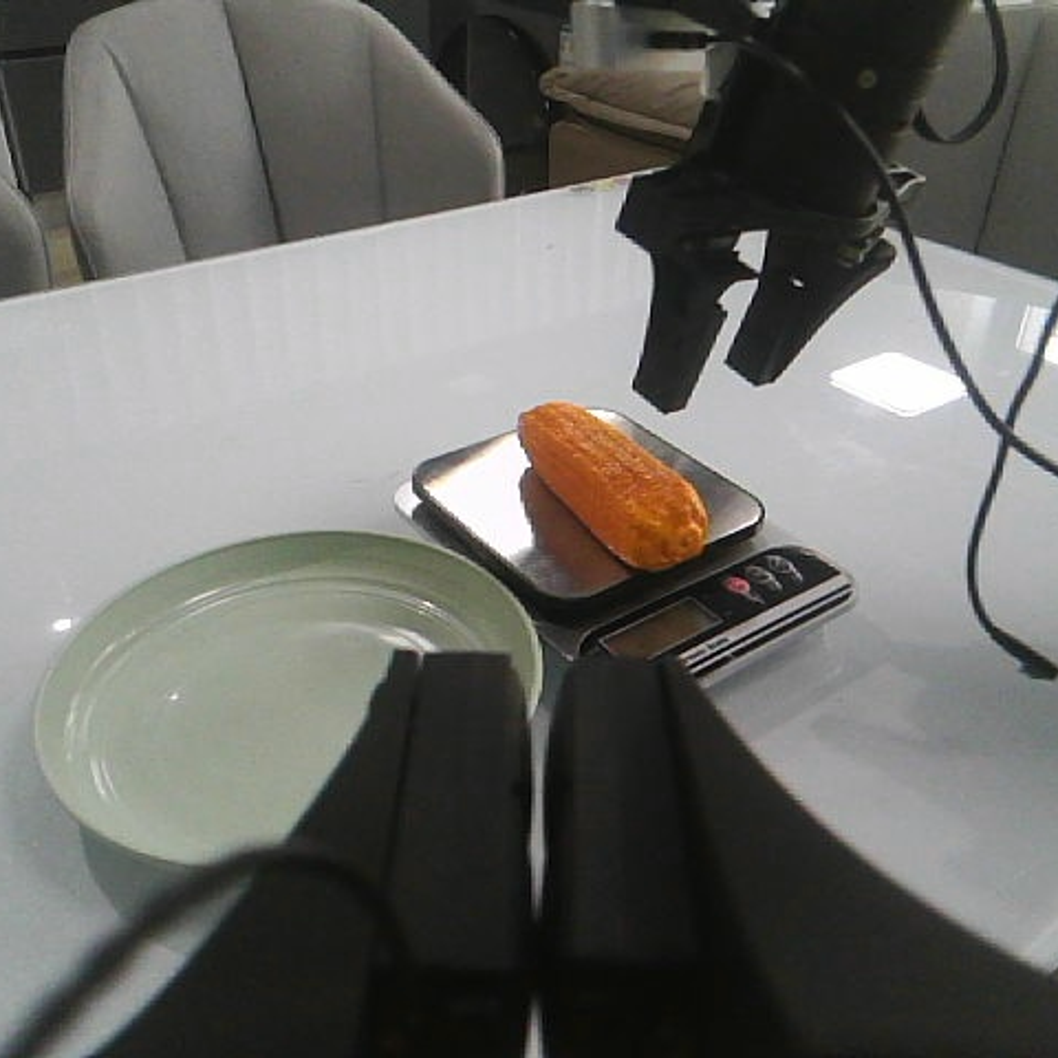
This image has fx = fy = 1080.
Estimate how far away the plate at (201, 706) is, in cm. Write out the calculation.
Actual size ≈ 19.5 cm
Opposite edges: (55, 791), (482, 570)
Size in pixels = sqrt((482 - 55)^2 + (791 - 570)^2) = 481 px
Depth = focal length * actual size / size in pixels = 1080 * 19.5 / 481 = 43.8 cm
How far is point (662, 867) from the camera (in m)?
0.083
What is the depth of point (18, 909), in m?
0.374
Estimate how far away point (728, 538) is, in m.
0.517
